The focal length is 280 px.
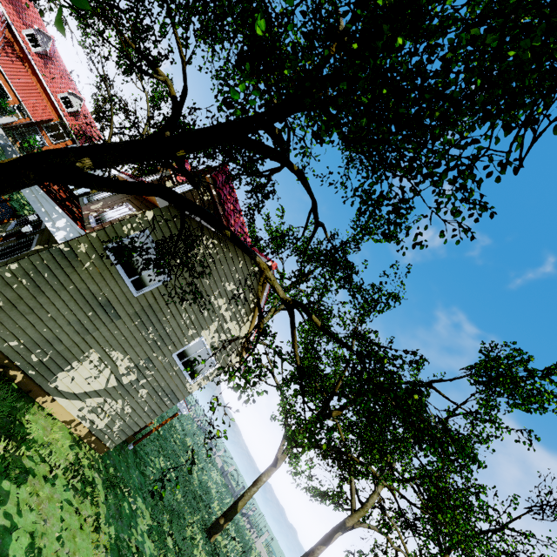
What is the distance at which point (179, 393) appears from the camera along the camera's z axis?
480 inches

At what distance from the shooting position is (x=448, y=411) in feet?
58.6

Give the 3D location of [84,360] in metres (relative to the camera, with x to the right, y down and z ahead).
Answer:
(-6.57, 2.79, 9.45)

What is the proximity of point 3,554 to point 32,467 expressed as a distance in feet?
7.50

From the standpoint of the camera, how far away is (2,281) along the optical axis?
753 cm

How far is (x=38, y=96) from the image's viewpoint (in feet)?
107

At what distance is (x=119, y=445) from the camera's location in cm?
1333

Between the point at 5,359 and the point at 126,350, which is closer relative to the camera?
the point at 5,359

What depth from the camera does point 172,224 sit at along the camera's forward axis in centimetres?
954

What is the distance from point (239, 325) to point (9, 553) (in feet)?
28.6

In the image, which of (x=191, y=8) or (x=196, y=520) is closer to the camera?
(x=191, y=8)

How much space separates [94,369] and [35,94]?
3964 centimetres

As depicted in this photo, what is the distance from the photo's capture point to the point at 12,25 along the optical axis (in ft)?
97.1

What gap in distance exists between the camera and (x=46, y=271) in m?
8.00

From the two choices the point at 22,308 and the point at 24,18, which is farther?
the point at 24,18

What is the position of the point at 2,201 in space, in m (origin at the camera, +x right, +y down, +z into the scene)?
(-12.49, -3.48, 12.59)

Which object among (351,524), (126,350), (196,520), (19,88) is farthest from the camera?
(19,88)

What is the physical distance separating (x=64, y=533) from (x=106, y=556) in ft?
6.07

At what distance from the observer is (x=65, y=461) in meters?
8.75

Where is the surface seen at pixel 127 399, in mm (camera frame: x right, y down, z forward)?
(-5888, 4734, 10859)

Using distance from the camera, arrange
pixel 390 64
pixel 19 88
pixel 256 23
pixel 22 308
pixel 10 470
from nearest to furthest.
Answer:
pixel 256 23
pixel 390 64
pixel 10 470
pixel 22 308
pixel 19 88

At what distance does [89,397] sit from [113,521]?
4172mm

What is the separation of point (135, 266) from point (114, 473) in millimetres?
8719
